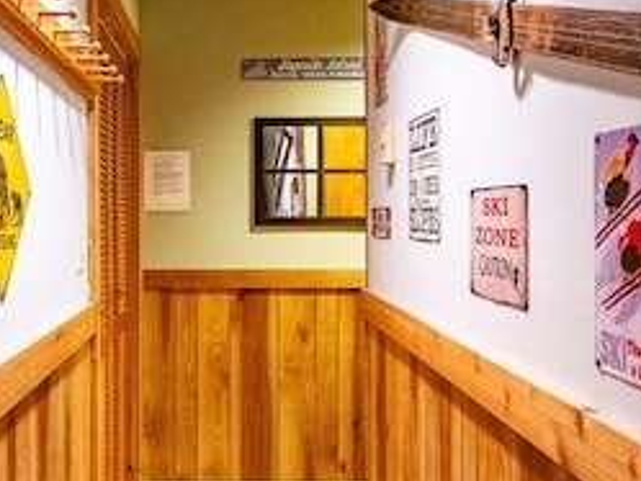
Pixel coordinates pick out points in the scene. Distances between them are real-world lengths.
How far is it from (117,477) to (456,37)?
101 inches

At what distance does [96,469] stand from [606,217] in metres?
1.86

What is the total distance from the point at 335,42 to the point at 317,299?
1221 mm

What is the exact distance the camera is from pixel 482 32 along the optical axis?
151 cm

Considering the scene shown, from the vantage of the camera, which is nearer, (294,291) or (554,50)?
(554,50)

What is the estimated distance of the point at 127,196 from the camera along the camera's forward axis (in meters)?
3.60

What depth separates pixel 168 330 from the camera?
3925 mm

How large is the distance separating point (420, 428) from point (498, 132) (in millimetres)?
909

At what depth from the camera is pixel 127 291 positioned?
11.9ft

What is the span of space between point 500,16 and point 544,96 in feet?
0.69

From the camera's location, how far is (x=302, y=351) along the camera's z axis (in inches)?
156

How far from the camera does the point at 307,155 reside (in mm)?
3929

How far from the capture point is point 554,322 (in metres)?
1.26

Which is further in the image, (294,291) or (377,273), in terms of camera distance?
(294,291)

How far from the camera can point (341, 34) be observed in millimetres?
3949

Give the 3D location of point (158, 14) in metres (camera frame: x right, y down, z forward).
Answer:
(-0.77, -1.08, 3.91)

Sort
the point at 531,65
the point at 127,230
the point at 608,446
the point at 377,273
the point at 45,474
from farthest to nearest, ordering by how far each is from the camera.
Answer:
the point at 127,230 > the point at 377,273 > the point at 45,474 > the point at 531,65 > the point at 608,446

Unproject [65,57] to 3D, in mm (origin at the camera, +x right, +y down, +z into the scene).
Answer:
(-601, -431, 1930)

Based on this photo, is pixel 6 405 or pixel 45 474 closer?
pixel 6 405

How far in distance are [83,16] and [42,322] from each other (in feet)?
3.26

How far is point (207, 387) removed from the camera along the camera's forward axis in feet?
12.9

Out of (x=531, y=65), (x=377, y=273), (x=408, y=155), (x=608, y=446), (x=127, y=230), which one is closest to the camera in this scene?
(x=608, y=446)

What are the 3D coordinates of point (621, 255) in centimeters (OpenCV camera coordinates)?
(37, 2, 106)
